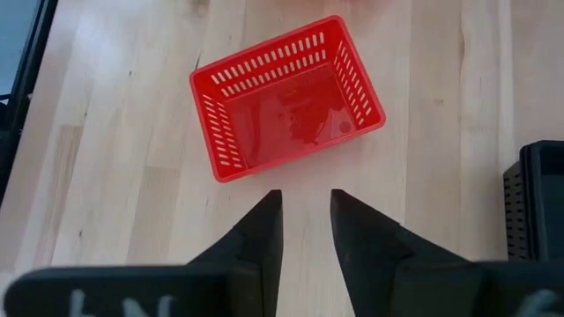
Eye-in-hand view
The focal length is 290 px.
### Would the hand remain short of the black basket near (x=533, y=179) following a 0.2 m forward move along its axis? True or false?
False.

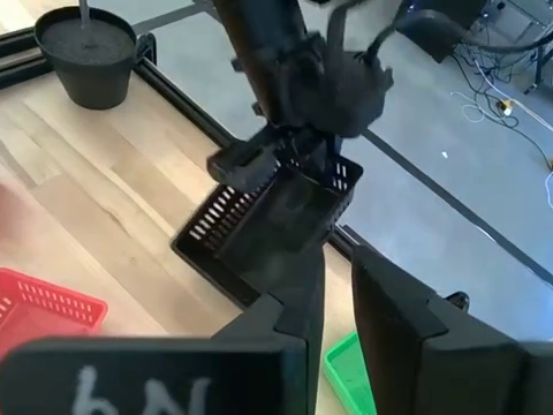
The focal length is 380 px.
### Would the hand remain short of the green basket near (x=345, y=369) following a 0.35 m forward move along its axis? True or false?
False.

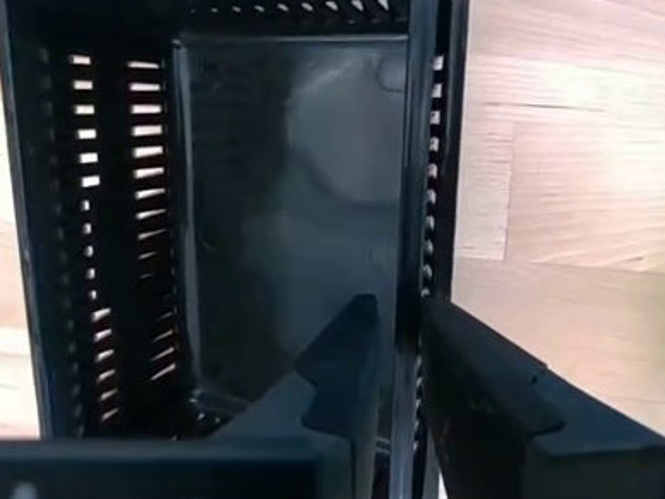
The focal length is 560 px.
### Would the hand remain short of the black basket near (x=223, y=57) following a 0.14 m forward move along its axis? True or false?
False.

